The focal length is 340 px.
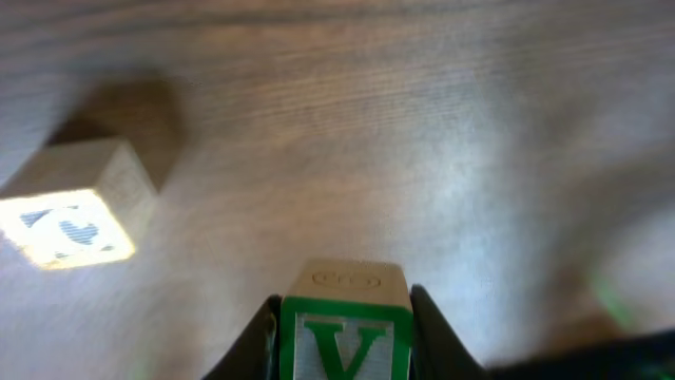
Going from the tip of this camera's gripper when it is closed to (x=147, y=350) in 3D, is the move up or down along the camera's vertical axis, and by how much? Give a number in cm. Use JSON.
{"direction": "down", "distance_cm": 6.2}

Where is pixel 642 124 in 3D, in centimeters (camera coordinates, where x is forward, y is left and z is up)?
(14.2, -12.8, 2.8)

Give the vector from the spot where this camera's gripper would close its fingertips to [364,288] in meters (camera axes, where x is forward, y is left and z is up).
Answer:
(-0.014, -0.007, 0.010)

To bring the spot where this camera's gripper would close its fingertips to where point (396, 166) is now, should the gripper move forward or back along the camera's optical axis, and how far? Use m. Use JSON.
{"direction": "forward", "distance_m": 0.044}

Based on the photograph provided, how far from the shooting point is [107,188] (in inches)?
3.97

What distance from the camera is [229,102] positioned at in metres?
0.112

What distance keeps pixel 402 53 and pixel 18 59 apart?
0.368ft

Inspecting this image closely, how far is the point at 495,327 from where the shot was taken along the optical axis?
0.808 ft

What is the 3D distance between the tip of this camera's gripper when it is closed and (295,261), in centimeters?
7.6

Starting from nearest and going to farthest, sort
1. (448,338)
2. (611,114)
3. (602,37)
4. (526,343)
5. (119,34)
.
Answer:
(448,338) → (119,34) → (602,37) → (611,114) → (526,343)

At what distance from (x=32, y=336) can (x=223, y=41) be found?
0.628ft

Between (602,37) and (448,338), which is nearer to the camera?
(448,338)

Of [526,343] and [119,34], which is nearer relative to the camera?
[119,34]

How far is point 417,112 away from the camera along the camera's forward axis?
0.124m

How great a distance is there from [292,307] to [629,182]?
17.7cm

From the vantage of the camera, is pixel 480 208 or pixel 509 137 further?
pixel 480 208

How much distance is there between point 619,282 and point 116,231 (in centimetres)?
29.0

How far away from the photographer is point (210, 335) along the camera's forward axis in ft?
0.661

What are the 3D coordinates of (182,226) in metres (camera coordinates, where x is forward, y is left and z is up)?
(0.144, 0.066, -0.015)

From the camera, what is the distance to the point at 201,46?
0.329 feet

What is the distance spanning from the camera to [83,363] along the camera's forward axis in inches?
7.97

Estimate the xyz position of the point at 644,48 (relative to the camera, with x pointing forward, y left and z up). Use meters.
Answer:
(0.120, -0.109, 0.050)

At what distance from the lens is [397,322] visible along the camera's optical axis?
0.248 feet

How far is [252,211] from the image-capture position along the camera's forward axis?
0.144 m

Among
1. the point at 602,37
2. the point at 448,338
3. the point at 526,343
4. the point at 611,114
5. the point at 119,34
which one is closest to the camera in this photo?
the point at 448,338

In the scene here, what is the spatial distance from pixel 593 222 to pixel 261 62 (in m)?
0.186

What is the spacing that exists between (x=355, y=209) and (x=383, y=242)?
28 mm
